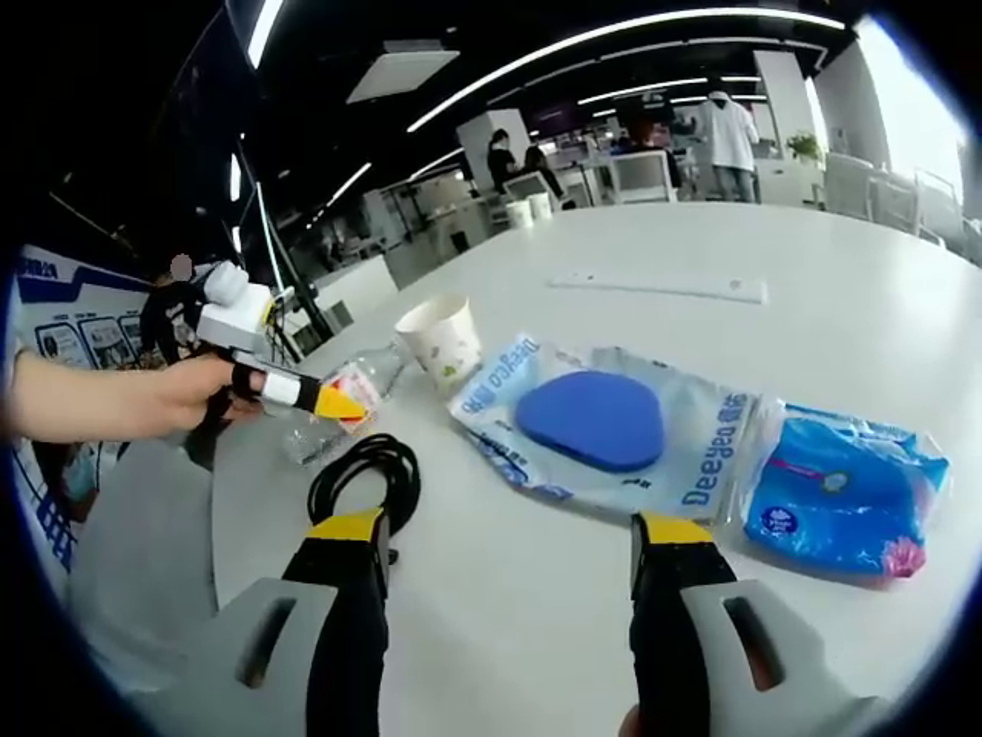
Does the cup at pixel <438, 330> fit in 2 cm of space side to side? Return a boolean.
false

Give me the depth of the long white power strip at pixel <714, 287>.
30.7 cm.

